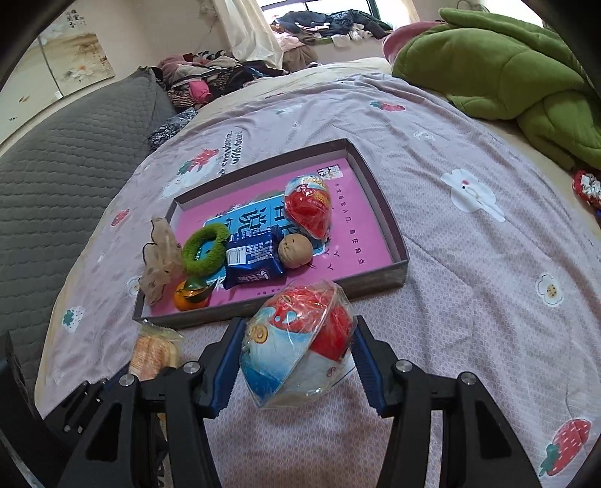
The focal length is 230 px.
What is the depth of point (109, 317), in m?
0.257
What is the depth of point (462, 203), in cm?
20.2
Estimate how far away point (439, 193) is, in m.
0.222
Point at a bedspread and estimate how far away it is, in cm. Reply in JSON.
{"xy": [493, 265], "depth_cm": 15.2}
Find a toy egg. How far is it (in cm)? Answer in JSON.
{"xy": [295, 249], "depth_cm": 20.7}
